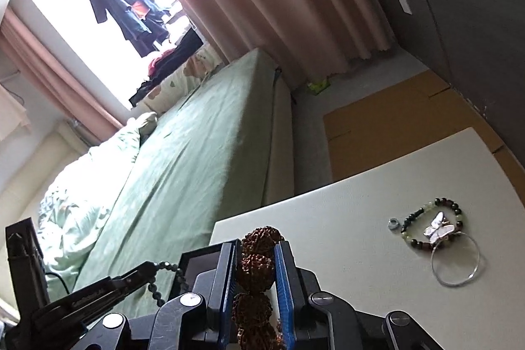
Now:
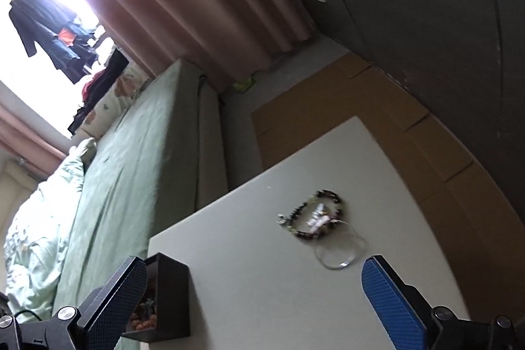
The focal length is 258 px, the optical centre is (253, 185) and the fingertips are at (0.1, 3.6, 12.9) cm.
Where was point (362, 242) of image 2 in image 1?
[482, 260]
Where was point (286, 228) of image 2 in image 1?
[399, 234]
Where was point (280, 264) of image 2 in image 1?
[389, 274]
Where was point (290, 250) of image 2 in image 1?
[400, 259]
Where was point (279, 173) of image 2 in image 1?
[384, 174]
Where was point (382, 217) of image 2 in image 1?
[501, 236]
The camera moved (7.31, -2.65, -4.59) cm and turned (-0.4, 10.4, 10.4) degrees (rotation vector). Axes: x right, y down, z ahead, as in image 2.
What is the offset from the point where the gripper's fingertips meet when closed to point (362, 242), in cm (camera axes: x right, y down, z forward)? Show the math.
Match in image 1: (482, 260)
Lens distortion: too large to triangulate
Estimated depth: about 23.8 cm
Right of the camera: about 10.9 cm
Down from the camera: about 5.7 cm
Offset = (right, down, depth) - fingertips = (10.9, 5.7, 23.8) - (0.1, 3.6, 12.9) = (10.8, 2.1, 10.9) cm
Would closing now pinch that exact spot? no
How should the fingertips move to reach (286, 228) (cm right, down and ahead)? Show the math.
Match in image 1: (399, 234)
Lens distortion: too large to triangulate
Estimated depth: about 30.6 cm
Right of the camera: about 4.1 cm
Down from the camera: about 5.1 cm
Offset = (right, down, depth) - fingertips = (4.1, 5.1, 30.6) - (0.1, 3.6, 12.9) = (4.0, 1.5, 17.7) cm
Would closing now pinch that exact spot? no
